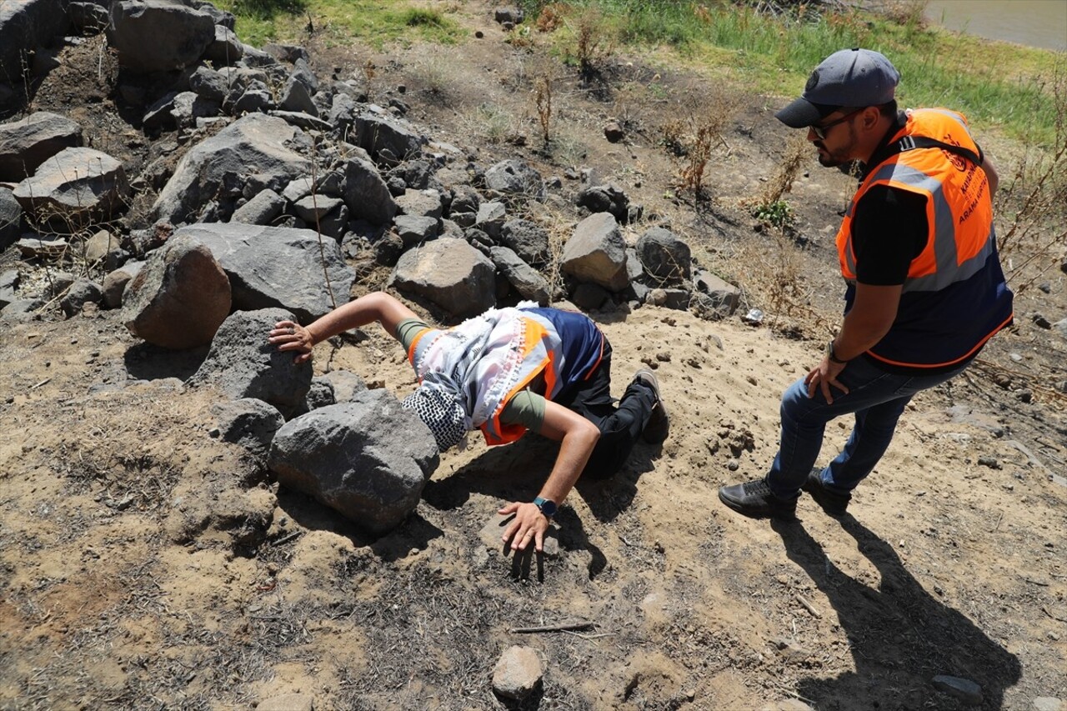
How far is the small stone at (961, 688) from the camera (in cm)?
278.5
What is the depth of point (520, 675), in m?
2.514
